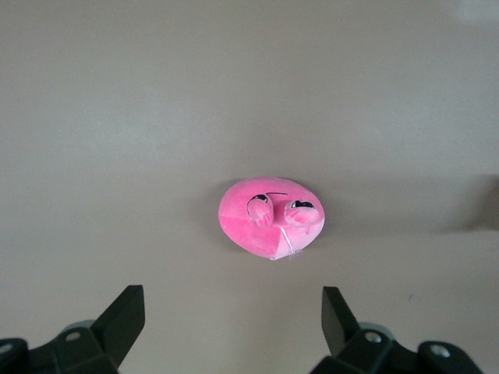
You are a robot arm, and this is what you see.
Question: You're trying to reach the bright pink toy located at [281, 226]. Move left or right?
Answer: Right.

Question: How much further along its pointing direction must the tool tip go to reach the level of the bright pink toy located at [281, 226]? Round it.
Answer: 34 centimeters.

